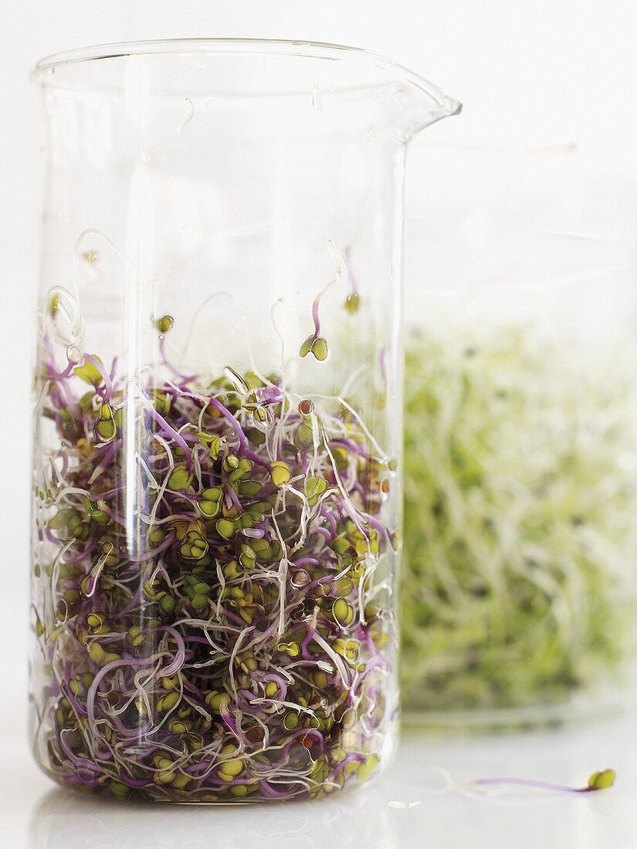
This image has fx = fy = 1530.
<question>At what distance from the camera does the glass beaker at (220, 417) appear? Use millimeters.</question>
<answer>Around 245 mm.</answer>
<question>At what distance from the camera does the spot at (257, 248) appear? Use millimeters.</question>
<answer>Around 254 mm.</answer>
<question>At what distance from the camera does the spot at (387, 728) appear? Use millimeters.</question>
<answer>Around 262 mm.</answer>
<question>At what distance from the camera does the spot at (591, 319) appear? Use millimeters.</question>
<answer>Around 324 mm.</answer>
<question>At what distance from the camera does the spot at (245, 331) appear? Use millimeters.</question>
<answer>Around 249 mm.</answer>
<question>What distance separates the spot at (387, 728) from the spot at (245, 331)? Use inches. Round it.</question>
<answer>Around 3 in.</answer>
